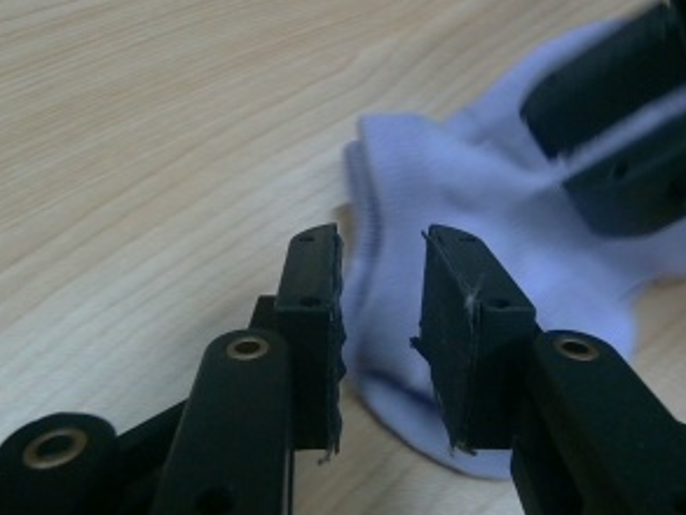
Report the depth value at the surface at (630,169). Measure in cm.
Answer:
11.0
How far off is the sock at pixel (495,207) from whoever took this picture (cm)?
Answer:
14.7
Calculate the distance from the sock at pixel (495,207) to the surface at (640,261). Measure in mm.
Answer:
50
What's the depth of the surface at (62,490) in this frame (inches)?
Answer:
2.0
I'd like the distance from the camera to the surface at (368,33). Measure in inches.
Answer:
7.8
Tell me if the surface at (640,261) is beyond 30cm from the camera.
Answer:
Nope
